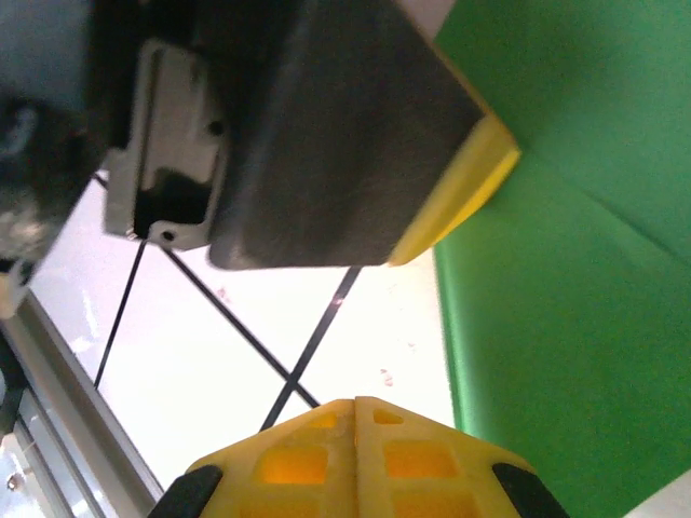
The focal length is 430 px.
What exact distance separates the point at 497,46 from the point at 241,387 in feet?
0.466

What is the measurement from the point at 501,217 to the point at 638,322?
0.124ft

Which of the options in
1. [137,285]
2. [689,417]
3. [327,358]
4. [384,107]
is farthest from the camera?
[137,285]

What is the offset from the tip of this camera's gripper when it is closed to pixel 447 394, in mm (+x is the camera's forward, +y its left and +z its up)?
(26, -27, -2)

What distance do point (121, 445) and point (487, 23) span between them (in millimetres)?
241

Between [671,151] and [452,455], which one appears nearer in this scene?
[452,455]

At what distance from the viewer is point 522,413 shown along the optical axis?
106 millimetres

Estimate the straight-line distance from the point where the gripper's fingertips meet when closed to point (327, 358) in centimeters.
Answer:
4.9

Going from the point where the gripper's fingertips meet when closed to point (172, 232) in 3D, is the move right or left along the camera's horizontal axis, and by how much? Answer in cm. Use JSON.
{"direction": "left", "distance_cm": 3.5}

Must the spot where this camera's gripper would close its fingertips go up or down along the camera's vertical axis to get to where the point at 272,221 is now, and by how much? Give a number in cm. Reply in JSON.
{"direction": "up", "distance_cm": 4.2}

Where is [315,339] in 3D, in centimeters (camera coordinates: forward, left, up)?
(14.3, 1.0, -2.5)

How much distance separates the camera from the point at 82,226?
8.89 inches

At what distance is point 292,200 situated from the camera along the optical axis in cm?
7.2

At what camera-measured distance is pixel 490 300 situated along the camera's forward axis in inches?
4.32

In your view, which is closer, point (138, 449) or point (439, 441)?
point (439, 441)

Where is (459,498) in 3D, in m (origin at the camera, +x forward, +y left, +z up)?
(0.057, -0.015, -0.032)

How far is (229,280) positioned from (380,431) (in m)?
0.106

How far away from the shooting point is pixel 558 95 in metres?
0.099

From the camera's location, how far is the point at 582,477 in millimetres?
99

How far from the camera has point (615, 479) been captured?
9.5 centimetres

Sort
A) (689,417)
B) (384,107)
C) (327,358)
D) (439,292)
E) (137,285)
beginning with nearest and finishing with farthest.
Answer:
(384,107) → (689,417) → (439,292) → (327,358) → (137,285)

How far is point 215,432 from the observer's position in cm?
17.5

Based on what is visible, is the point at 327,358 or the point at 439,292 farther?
the point at 327,358

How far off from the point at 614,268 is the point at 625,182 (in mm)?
19

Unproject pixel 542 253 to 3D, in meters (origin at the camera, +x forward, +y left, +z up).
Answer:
(0.102, -0.047, 0.003)

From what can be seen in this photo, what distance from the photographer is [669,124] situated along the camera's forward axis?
8.8 cm

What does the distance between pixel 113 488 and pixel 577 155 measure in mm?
260
